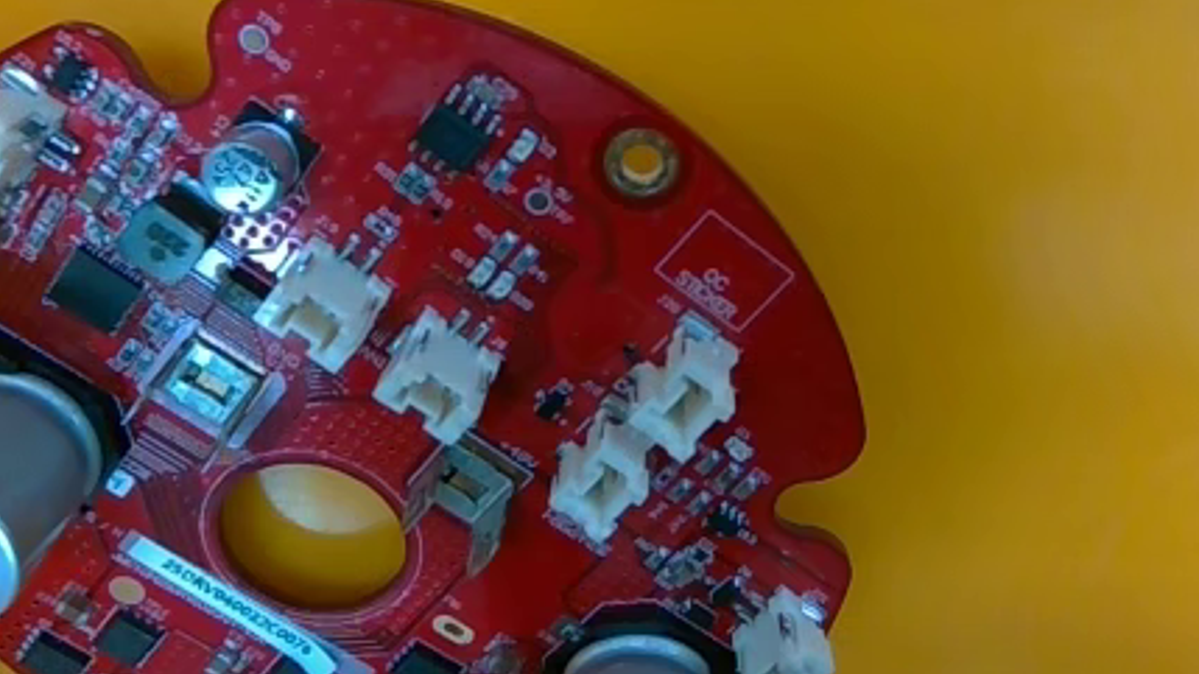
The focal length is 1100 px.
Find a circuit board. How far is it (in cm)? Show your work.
Position in the image: (563, 350)
Endpoints: (93, 392), (856, 392)
Size in pixels = 856 - 93 = 763 px
Real size: about 6.8 cm
Depth = focal length * real size / size in pixels = 1100 * 6.8 / 763 = 9.8 cm
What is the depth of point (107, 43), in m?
0.088
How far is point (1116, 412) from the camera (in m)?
0.115
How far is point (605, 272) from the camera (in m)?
0.094
